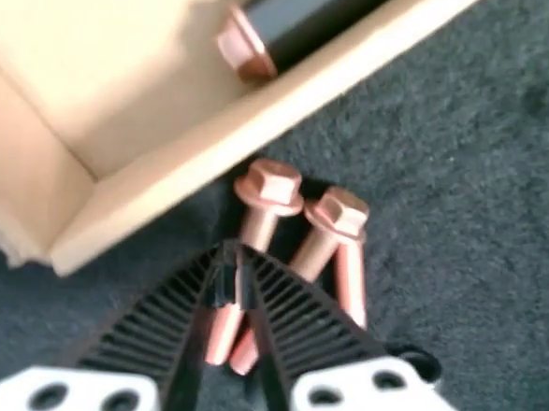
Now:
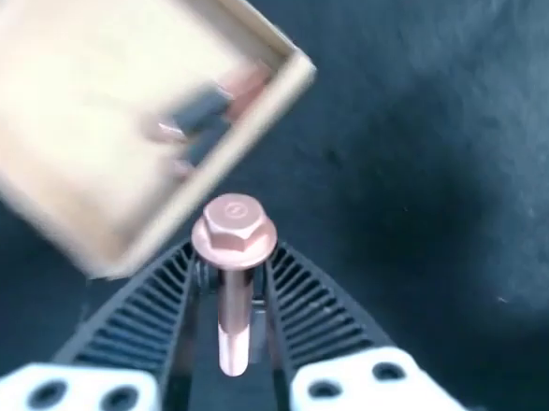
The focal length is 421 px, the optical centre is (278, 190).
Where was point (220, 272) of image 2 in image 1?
moved
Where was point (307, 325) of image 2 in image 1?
on the gripper
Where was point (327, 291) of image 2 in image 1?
on the gripper
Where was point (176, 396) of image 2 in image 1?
on the gripper
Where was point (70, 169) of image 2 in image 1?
out of view
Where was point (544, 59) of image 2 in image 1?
out of view
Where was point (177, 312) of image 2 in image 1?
on the gripper
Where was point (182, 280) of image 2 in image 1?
on the gripper
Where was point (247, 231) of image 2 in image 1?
moved
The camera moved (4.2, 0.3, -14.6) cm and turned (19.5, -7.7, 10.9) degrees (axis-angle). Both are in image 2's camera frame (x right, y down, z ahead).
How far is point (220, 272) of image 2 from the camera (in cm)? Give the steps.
Match in image 1: it moved, so can't triangulate
Depth ~ 11.4 cm
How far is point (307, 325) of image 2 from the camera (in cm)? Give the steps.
Match in image 1: it moves with the camera, so can't triangulate
Depth ~ 9.1 cm
